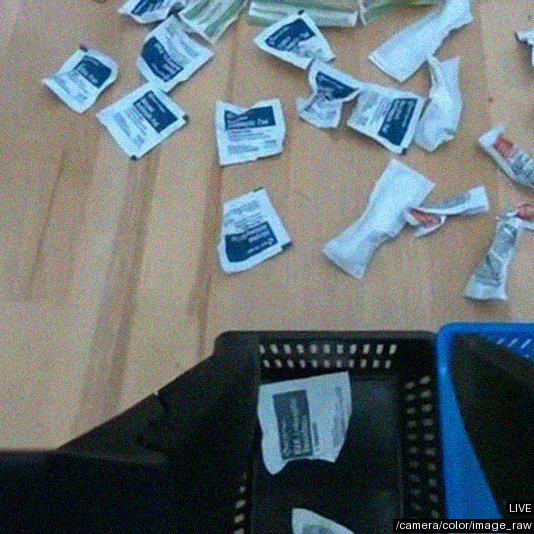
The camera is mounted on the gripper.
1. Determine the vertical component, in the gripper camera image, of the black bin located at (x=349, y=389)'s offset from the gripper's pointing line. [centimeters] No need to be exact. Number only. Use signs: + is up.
-10
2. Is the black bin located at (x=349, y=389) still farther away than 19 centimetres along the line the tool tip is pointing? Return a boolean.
false
